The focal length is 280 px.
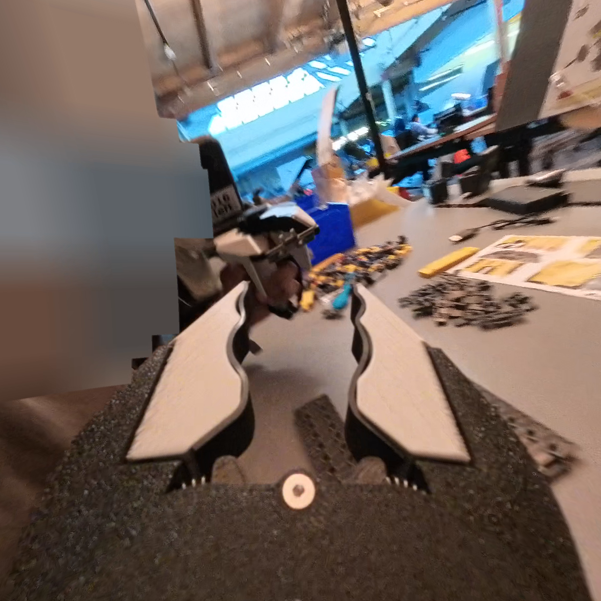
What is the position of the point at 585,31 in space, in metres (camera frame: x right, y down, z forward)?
(0.310, -0.292, 0.313)

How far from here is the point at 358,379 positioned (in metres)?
0.079

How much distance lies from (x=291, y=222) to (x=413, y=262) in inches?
13.03

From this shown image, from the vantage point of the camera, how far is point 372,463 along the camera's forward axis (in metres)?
0.058

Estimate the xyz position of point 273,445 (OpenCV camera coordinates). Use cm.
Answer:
(-2.4, 13.2, 25.1)

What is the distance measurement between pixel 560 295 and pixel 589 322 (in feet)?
0.165

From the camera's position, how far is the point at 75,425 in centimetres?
21.6

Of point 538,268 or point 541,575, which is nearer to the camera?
point 541,575

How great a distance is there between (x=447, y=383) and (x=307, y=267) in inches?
7.79

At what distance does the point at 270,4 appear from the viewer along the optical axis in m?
4.456

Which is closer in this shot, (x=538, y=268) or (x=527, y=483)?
(x=527, y=483)

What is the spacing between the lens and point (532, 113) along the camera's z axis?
0.374 m

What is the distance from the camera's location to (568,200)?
17.03 inches

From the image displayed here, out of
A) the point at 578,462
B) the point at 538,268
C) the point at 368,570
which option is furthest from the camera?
the point at 538,268

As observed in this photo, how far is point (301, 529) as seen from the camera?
0.150 ft

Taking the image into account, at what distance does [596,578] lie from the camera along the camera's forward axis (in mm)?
112

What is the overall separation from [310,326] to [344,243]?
13.86 inches

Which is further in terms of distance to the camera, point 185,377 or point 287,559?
point 185,377

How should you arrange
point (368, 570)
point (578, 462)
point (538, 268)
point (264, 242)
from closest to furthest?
point (368, 570)
point (578, 462)
point (264, 242)
point (538, 268)

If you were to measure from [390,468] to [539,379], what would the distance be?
208 mm

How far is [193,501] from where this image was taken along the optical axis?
49mm

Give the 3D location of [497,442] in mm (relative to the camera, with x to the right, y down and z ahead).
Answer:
(46, 33, 62)

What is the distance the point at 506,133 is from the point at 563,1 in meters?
2.268
